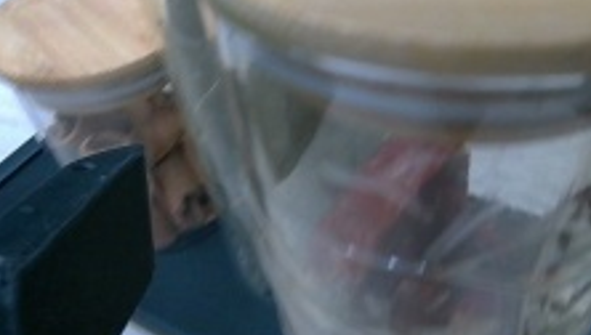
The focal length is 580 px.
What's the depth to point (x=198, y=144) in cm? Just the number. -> 16.0
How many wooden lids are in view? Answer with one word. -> Two
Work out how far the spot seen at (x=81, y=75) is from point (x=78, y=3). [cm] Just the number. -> 3.9
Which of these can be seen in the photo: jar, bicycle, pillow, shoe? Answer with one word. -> Jar
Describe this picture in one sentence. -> A blurry close-up shows two clear containers with light wooden lids, one holding brown pieces and the other with something red visible in or through it, next to a dark gripper finger and a dark surface.
